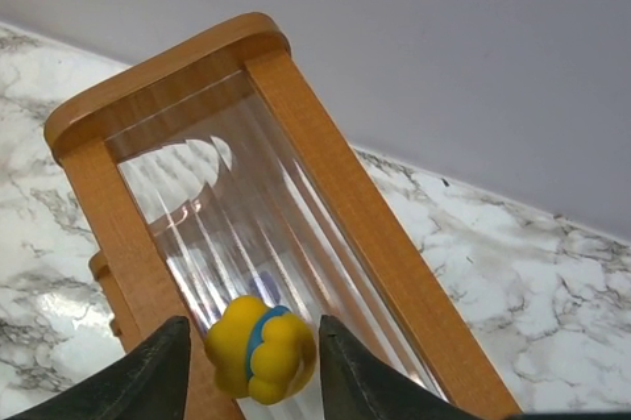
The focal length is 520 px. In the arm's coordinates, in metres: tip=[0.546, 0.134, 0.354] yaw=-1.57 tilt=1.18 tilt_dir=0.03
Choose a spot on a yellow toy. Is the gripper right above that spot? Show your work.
Yellow toy: at (261, 346)
Spot straight below the gripper: (253, 326)
Gap right in the image ≈ 0.002 m
Gap up in the image ≈ -0.007 m
Image right, in the arm's axes = (cos(yaw), sin(yaw)) = (cos(-1.57), sin(-1.57)) = (0.001, -1.000)
Image up, in the arm's axes = (-sin(yaw), cos(yaw)) = (1.000, 0.001)
Move = gap right * image right + gap up * image up = 0.002 * (0.001, -1.000) + (-0.007) * (1.000, 0.001) = (-0.007, -0.002) m
New position = tip + move = (0.546, 0.134) + (-0.007, -0.002) = (0.539, 0.132) m
Distance to move = sqrt((-0.007)^2 + (-0.002)^2) = 0.007 m
Lined up (within 0.02 m)? 0.007 < 0.02, so yes
